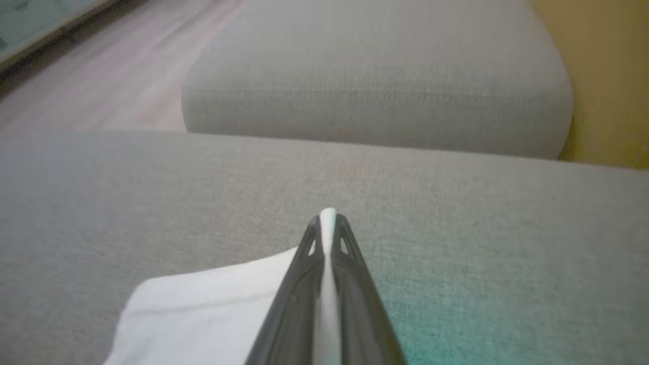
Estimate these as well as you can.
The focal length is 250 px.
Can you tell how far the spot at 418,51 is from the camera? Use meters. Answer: 0.269m
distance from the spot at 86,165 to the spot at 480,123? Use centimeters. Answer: 37.8cm
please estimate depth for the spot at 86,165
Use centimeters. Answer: 22.5cm
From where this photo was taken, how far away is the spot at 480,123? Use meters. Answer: 0.242m
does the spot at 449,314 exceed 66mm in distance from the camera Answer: yes
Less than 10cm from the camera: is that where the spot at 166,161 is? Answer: no
